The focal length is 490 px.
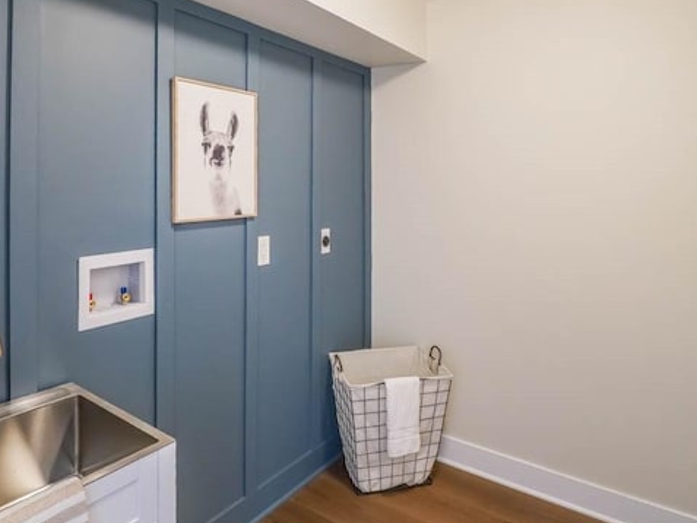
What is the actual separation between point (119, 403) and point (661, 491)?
2.20m

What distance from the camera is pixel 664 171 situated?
2058mm

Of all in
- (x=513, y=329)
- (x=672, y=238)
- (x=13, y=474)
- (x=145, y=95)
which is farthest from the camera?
(x=513, y=329)

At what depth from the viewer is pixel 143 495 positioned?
1.15 meters

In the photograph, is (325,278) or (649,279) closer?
(649,279)

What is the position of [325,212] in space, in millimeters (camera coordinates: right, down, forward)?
(-120, -249, 2489)

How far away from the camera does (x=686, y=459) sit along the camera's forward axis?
6.93 ft

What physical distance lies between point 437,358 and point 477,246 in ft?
2.07

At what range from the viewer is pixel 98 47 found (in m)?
1.47

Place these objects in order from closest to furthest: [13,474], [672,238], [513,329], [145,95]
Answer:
[13,474], [145,95], [672,238], [513,329]

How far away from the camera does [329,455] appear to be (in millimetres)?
2624

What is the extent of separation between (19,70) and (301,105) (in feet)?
4.00

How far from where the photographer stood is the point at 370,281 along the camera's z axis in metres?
2.86

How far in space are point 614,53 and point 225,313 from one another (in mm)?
1949

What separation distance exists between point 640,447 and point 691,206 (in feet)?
3.41

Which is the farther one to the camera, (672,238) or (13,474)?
(672,238)

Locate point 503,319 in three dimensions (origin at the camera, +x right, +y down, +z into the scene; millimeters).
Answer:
(763, 284, 2489)

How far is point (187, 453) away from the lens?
6.05ft

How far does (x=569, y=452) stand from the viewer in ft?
7.77

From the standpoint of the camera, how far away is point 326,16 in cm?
189

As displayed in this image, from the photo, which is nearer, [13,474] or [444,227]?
[13,474]

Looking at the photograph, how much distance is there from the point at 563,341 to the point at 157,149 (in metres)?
1.94

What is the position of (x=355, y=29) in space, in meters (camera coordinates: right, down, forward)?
(0.03, -0.97, 2.04)
